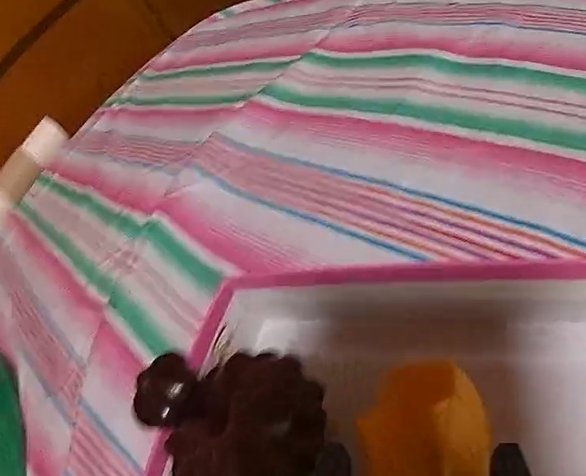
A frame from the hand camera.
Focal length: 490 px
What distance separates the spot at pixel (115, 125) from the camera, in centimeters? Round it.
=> approx. 56 cm
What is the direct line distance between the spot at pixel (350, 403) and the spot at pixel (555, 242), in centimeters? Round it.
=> approx. 10 cm
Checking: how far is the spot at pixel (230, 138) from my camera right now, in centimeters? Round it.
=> approx. 34 cm
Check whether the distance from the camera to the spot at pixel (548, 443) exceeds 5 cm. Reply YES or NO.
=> YES
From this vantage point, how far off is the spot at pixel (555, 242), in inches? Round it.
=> approx. 6 in
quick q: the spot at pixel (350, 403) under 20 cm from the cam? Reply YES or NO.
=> YES
